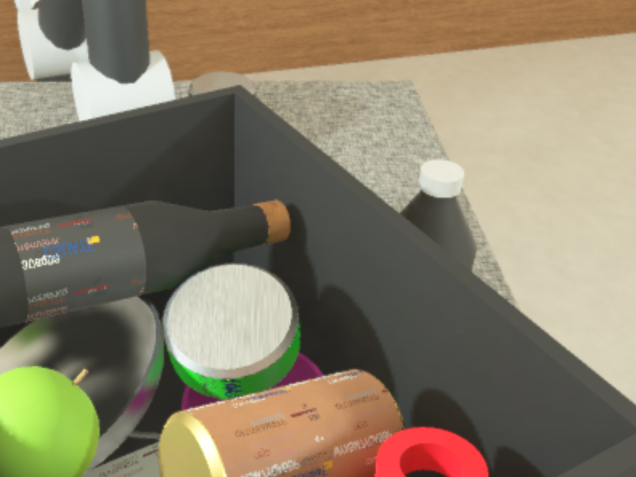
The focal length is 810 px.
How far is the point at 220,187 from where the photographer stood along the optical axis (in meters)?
0.659

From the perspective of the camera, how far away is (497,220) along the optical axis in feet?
8.393

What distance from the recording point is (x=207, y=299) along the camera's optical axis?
1.651 feet

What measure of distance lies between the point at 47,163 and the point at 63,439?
24.0cm

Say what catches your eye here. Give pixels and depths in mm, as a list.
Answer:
- bottle (89,259): 477 mm
- can (232,331): 488 mm

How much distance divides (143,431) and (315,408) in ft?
0.816

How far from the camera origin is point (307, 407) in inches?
16.44

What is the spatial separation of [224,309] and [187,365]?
0.043m

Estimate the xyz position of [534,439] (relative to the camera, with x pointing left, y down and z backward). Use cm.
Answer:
(-11.3, 10.5, -43.3)

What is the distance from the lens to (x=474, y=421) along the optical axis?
473 millimetres

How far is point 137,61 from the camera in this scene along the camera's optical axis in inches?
31.22

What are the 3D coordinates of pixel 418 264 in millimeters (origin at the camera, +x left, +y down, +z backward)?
(-58, 15, -476)

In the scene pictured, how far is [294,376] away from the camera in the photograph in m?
0.530

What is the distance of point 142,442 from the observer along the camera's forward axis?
610mm
